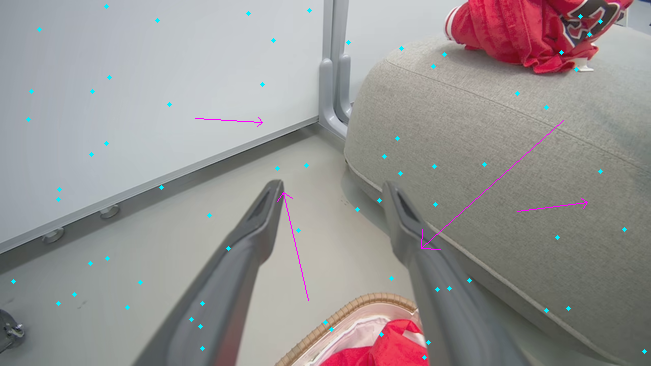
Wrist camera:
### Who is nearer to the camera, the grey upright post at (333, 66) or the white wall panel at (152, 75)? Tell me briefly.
The white wall panel is closest.

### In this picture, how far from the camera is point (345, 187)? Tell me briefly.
58 cm from the camera.

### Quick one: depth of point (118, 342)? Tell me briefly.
About 30 cm.

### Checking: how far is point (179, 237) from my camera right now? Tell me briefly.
About 43 cm from the camera.

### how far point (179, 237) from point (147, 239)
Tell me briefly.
roughly 5 cm

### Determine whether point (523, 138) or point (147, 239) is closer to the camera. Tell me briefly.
I'd say point (523, 138).

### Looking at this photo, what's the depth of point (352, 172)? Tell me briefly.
Roughly 49 cm from the viewpoint.

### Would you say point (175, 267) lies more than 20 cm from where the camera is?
yes

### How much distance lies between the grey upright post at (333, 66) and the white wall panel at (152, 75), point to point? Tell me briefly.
Somewhere around 41 cm.

